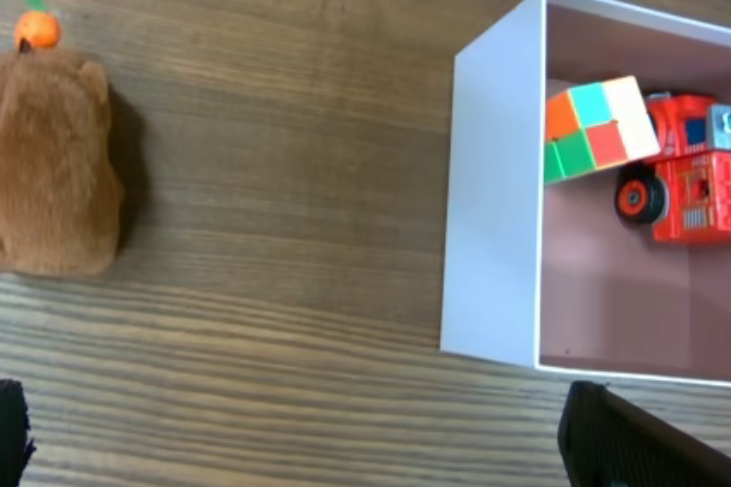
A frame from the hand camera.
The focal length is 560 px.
A point further along the ray from the brown plush toy seen at (23, 191) past the coloured cube seen at (599, 131) lies on which side of the coloured cube seen at (599, 131), right or left?
right

Seen from the camera, to align the gripper with the brown plush toy seen at (23, 191), should I move the brown plush toy seen at (23, 191) right or left?
right

If you guide a person facing the camera toward the coloured cube seen at (599, 131) by clock directions, with 12 straight ahead, is it closer to 3 o'clock or 9 o'clock?
9 o'clock

